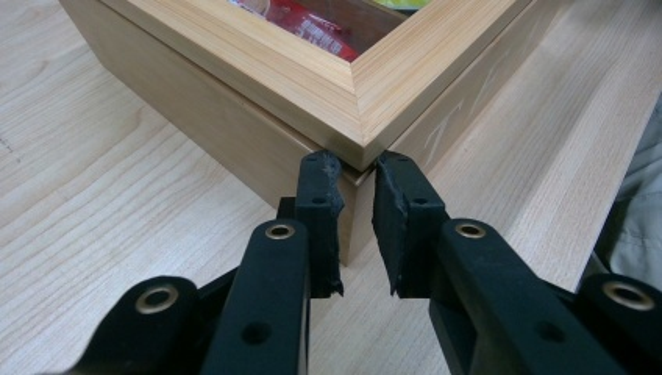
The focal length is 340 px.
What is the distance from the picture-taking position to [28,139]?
20.5 centimetres

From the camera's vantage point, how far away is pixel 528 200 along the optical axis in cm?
18.5

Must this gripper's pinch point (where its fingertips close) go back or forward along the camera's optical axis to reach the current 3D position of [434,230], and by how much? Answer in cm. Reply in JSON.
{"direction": "back", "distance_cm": 3.5}

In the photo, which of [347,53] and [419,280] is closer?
[419,280]

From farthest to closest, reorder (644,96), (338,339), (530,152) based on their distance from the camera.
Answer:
(644,96), (530,152), (338,339)

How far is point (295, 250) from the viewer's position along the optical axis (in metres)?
0.066

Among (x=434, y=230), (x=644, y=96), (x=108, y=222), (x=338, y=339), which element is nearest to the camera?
(x=434, y=230)

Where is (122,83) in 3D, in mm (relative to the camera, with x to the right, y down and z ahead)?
(-143, -71, 231)

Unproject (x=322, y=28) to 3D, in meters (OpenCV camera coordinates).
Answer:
(-0.004, -0.078, 0.167)

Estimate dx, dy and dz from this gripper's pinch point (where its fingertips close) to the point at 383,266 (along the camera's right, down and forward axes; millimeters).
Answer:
(15, 36, 53)

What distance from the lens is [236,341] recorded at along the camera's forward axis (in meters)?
0.048

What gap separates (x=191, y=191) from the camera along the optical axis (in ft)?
0.609

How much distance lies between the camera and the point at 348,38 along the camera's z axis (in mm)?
167

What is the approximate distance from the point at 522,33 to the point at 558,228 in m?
0.105

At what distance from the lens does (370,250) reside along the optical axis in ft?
0.553

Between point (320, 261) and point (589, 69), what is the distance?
0.885 feet

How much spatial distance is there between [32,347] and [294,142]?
0.150 metres

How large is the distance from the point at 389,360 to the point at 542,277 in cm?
8.5

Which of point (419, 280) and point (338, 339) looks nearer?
point (419, 280)

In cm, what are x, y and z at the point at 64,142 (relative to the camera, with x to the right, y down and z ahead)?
(-16.2, -2.7, 20.4)

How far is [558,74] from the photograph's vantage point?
0.240 m

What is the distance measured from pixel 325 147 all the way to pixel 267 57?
0.033 m

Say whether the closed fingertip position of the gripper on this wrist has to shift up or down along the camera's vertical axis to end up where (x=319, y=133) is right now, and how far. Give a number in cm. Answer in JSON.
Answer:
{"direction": "up", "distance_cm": 1.7}

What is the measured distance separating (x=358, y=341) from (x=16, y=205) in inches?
7.63

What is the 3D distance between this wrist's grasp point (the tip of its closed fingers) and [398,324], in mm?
74

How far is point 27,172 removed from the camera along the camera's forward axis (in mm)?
193

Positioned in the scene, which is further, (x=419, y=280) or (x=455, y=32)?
(x=455, y=32)
